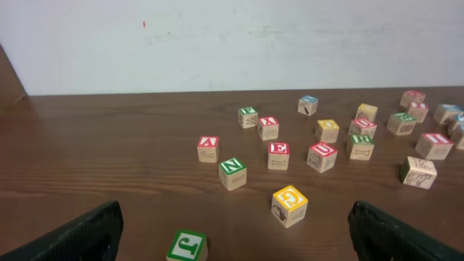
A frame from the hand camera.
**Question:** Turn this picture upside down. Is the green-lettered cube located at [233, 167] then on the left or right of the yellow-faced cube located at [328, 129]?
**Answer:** Right.

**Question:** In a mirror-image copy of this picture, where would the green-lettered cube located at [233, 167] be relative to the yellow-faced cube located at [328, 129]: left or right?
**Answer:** Right.

